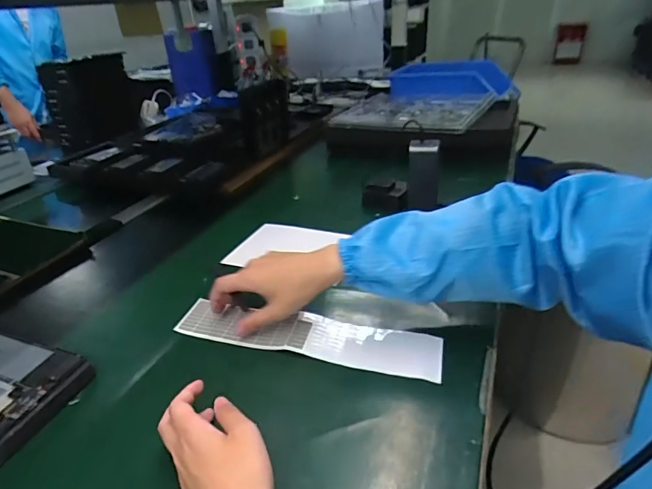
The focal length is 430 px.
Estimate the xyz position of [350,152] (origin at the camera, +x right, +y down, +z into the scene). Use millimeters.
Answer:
(61, -240, 1144)

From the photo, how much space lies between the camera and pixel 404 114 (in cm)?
110.9

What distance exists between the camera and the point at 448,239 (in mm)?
475

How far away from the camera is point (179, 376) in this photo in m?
0.477

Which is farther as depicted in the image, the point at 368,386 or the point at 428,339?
the point at 428,339

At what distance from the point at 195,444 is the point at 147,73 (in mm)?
2219

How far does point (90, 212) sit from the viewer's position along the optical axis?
1065 mm

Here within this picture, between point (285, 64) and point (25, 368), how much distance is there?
1.542 meters

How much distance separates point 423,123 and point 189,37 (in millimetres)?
945

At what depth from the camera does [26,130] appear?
5.547 feet

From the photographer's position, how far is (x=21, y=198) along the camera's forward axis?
1.019 m

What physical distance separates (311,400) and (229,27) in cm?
175.5

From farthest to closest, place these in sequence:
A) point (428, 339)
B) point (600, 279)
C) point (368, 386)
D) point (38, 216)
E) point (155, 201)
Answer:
point (38, 216)
point (155, 201)
point (428, 339)
point (368, 386)
point (600, 279)

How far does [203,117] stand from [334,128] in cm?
54.0

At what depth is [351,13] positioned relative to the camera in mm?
1758

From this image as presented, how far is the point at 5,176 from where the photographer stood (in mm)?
1008

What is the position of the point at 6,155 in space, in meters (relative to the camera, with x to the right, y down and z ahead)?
(-0.811, -0.225, 1.009)

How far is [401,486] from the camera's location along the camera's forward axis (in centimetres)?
37.6

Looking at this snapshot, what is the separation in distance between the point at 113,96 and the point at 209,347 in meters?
1.349

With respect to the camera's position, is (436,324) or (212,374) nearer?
(212,374)

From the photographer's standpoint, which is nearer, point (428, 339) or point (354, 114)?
point (428, 339)

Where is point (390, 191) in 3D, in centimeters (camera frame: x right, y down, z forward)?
(11.8, -10.0, 83.3)

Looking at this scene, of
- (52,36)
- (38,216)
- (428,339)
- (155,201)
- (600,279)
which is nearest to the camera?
(600,279)
